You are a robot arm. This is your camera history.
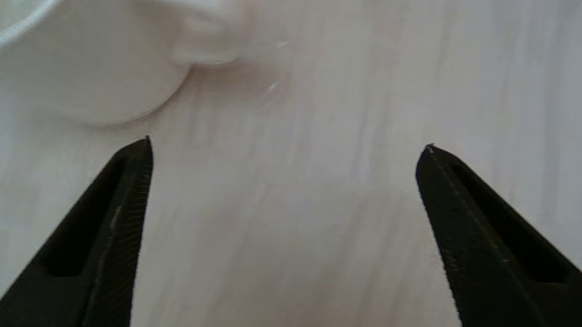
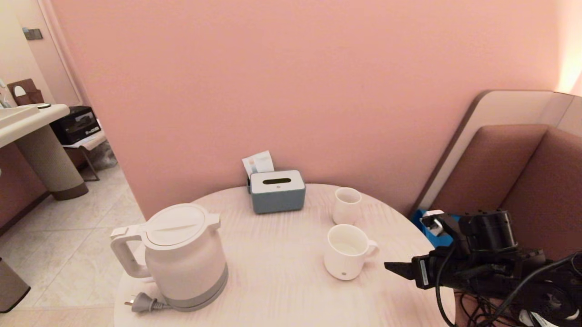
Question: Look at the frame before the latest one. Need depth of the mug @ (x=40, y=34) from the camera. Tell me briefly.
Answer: The camera is 11.7 centimetres from the mug @ (x=40, y=34).

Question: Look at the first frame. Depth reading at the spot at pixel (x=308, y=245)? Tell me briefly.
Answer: Roughly 18.4 centimetres.

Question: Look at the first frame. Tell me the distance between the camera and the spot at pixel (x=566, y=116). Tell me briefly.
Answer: It's roughly 18.1 centimetres from the lens.

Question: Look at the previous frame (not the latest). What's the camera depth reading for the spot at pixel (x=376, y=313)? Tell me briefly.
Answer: The camera is 17.7 centimetres from the spot at pixel (x=376, y=313).

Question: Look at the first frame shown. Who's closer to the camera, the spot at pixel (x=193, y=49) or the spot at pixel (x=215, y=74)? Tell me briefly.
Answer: The spot at pixel (x=193, y=49) sits closer.

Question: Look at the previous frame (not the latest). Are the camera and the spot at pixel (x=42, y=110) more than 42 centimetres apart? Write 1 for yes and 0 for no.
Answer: 0

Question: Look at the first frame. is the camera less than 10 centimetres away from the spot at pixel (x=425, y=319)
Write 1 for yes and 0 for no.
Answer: 0

